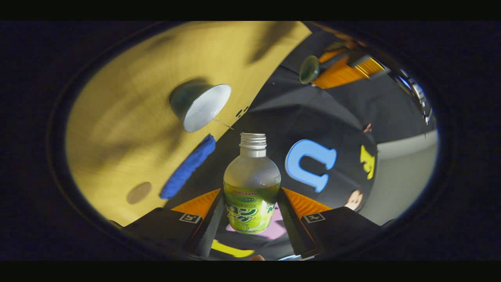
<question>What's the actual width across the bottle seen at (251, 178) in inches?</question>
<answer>2.3 inches.</answer>
